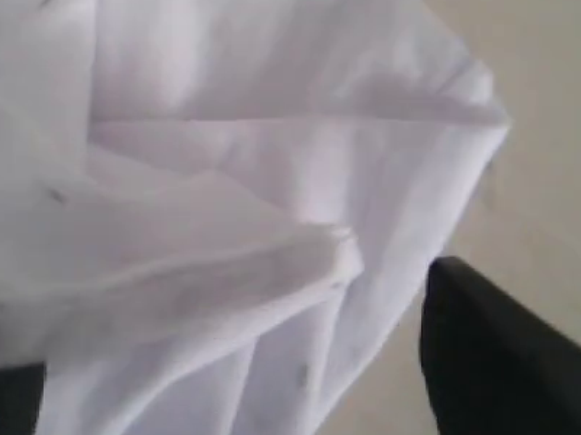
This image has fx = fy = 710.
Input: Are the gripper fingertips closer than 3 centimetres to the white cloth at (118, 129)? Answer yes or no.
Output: No
